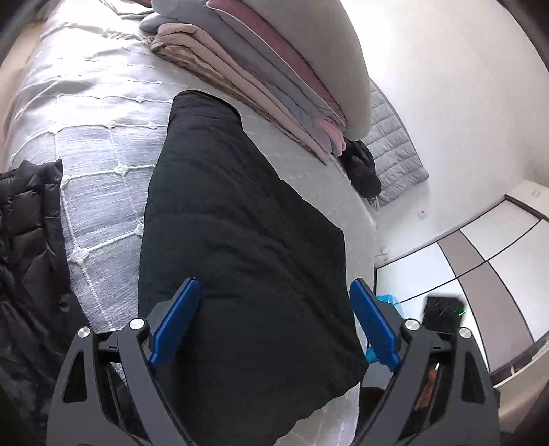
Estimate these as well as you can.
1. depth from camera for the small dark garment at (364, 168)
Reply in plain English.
Approximately 1.37 meters.
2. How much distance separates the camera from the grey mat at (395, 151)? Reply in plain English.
Somewhere near 1.71 meters.
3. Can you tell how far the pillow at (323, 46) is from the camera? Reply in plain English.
Its depth is about 0.44 meters.
